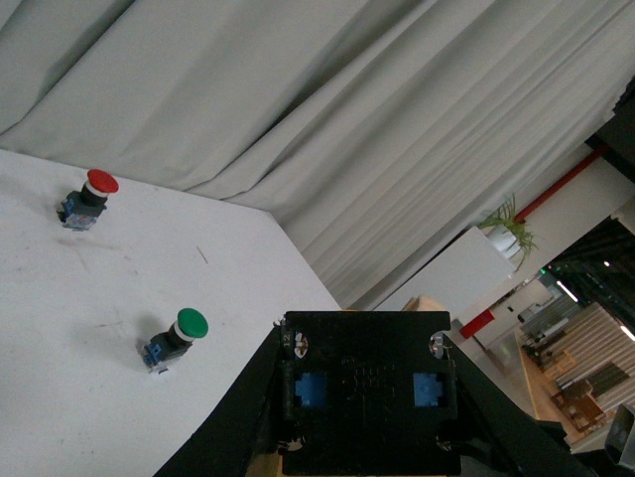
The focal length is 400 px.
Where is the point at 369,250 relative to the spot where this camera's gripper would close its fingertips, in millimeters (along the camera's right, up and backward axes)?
(171, -3, -1289)

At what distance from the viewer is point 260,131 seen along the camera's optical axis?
71.7 centimetres

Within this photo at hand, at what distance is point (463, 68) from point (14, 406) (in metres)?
0.945

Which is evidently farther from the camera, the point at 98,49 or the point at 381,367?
the point at 98,49

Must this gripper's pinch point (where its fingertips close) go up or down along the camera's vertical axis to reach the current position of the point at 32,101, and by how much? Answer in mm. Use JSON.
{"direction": "up", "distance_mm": 187}

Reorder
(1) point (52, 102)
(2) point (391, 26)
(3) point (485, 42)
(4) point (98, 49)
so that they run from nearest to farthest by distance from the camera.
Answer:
1. (4) point (98, 49)
2. (1) point (52, 102)
3. (2) point (391, 26)
4. (3) point (485, 42)

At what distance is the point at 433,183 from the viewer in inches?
49.63

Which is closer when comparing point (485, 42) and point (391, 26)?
point (391, 26)

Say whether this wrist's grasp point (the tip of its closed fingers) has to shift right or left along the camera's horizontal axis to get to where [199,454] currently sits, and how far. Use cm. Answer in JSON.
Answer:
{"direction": "left", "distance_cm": 2.7}

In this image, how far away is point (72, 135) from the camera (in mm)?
525

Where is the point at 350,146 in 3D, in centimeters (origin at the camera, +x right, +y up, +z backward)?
(7.7, 22.9, -93.2)

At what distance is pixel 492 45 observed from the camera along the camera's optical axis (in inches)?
33.28

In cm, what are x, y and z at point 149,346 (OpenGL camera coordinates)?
(-18.4, -11.2, -43.0)

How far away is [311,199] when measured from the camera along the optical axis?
1.014 meters

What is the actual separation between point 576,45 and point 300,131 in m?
0.844

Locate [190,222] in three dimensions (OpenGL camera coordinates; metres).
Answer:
(-0.233, 0.040, -0.718)

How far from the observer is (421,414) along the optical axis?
0.249ft

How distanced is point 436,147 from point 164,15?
828 millimetres

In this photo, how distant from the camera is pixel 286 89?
0.663m

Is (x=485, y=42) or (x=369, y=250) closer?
(x=485, y=42)

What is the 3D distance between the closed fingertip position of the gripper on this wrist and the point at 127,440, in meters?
0.360

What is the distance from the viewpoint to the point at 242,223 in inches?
34.91

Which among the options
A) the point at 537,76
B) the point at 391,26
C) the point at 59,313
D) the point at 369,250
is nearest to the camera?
the point at 59,313

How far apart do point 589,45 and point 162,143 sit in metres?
1.205

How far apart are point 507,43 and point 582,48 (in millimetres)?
456

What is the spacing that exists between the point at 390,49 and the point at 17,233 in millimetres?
668

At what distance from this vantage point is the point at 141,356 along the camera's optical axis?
1.440ft
